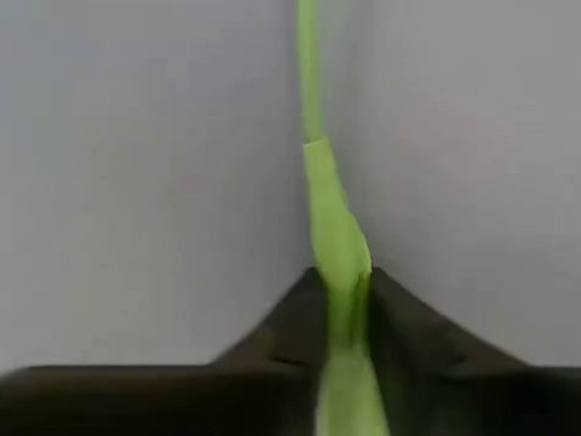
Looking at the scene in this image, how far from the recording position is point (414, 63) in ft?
0.282

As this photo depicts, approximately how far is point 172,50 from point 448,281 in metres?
0.086

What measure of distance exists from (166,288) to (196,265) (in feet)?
0.036

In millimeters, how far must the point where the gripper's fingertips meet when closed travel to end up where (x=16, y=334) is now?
94

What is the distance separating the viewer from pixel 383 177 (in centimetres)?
9.2

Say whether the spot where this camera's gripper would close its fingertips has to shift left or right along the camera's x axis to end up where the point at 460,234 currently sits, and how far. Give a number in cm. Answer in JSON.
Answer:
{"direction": "right", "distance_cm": 2.6}

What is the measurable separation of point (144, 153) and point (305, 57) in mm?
45

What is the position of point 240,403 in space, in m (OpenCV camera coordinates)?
(-0.004, 0.016, 0.034)

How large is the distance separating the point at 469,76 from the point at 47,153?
10.3cm

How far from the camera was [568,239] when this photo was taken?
0.292ft

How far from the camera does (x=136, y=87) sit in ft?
0.310

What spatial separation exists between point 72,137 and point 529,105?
4.28 inches

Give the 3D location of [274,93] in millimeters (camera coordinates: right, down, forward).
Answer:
(-4, -29, 91)

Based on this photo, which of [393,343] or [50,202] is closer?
[393,343]

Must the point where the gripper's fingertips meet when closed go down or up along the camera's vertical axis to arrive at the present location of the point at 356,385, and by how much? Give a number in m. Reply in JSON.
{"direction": "down", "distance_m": 0.024}

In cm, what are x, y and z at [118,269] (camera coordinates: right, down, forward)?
(-4.6, 1.4, 10.5)

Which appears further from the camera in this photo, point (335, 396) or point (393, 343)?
point (335, 396)

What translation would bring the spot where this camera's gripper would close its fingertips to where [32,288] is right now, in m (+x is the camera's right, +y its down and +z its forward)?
(-0.086, 0.000, 0.001)

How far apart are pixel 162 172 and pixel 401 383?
0.236 ft

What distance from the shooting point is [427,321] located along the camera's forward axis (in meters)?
0.072

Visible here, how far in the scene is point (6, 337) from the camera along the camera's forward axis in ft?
0.374

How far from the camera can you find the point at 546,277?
0.092 meters

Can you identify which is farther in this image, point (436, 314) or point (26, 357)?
point (26, 357)

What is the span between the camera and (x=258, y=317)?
0.339 ft

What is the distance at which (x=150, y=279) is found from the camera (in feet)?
0.343
